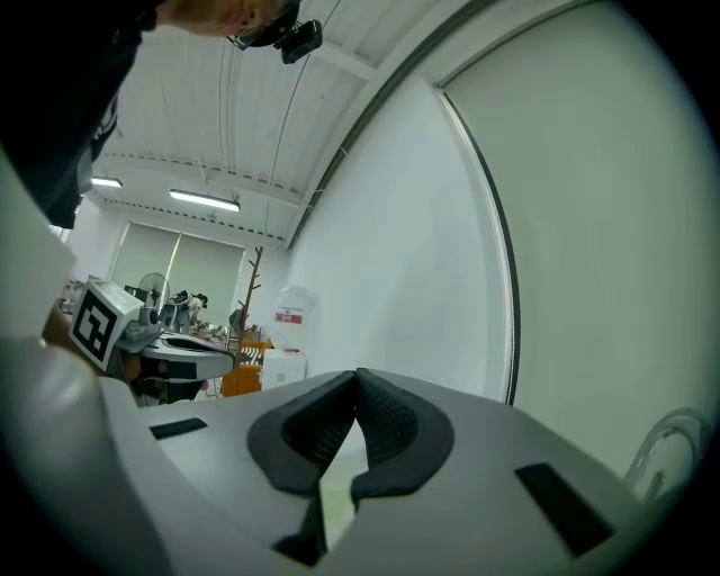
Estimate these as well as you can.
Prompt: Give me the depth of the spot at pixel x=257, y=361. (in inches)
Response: The depth is 81.3 inches.

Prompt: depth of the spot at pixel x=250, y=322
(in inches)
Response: It's 127.0 inches away.

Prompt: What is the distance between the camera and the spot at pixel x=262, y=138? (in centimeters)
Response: 135.0 centimeters or so.

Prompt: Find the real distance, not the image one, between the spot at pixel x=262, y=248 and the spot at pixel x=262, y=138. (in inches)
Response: approx 49.0 inches

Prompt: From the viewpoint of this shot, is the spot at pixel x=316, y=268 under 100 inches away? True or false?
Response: true

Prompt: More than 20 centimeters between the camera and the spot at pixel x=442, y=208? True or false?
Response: true

